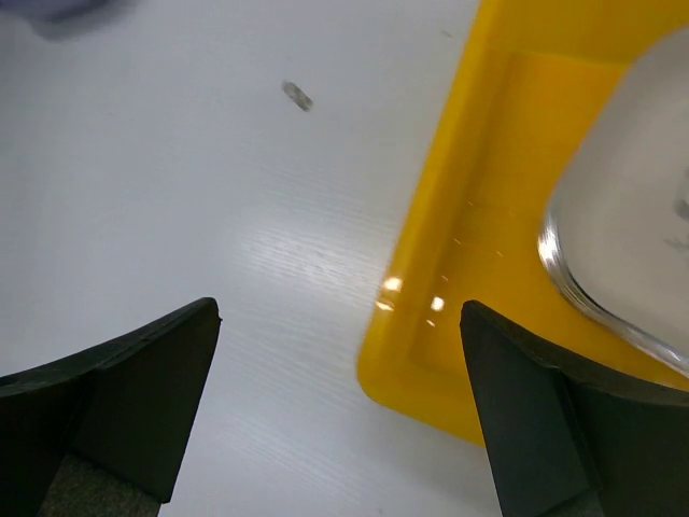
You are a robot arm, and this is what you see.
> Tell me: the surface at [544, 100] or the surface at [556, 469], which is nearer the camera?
The surface at [556, 469].
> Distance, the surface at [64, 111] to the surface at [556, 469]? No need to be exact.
0.47 m.
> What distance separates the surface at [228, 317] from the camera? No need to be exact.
0.31 m.
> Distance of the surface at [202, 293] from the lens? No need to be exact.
0.31 m.
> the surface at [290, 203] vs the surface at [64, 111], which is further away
The surface at [64, 111].
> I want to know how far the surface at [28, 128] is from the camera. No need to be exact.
0.39 m.
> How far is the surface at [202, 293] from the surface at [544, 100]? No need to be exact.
0.27 m.
